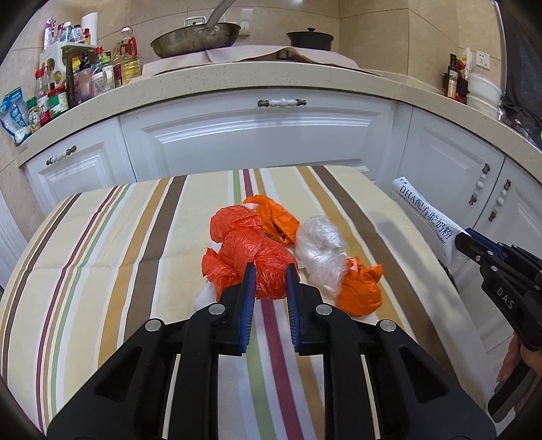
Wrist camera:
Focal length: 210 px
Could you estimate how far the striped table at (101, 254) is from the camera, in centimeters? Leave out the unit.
22.6
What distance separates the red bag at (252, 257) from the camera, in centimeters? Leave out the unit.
13.1
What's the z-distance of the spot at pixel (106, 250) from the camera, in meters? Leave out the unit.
0.234
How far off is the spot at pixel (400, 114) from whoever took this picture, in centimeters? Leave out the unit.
53.5
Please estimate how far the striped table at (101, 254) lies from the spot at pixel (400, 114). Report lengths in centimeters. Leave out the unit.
84.3
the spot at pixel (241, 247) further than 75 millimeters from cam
Yes.
